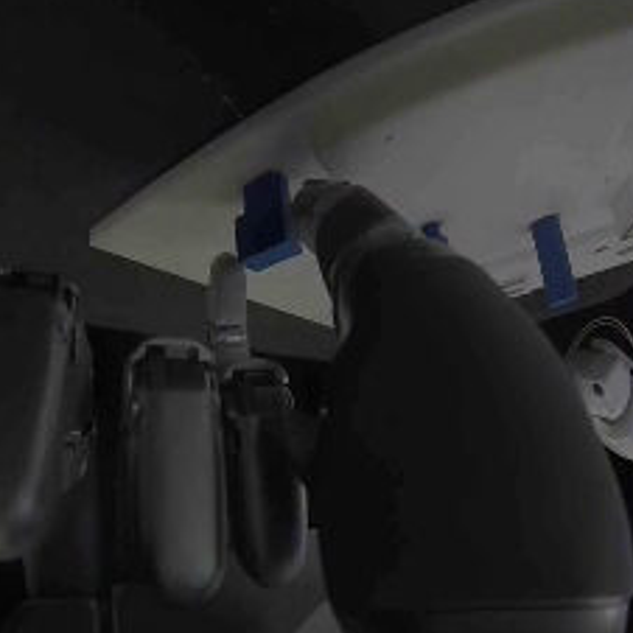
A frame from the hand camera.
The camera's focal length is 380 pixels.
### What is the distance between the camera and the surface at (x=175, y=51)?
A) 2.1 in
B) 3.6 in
B) 3.6 in

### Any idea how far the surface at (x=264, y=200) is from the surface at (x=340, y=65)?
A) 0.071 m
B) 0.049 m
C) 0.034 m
B) 0.049 m

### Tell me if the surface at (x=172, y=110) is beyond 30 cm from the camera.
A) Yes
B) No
B) No

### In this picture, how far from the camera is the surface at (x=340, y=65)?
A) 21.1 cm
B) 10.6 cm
B) 10.6 cm

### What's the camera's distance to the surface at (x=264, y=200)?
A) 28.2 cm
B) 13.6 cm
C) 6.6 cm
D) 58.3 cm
B) 13.6 cm

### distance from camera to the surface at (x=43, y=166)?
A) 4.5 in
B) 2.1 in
A) 4.5 in

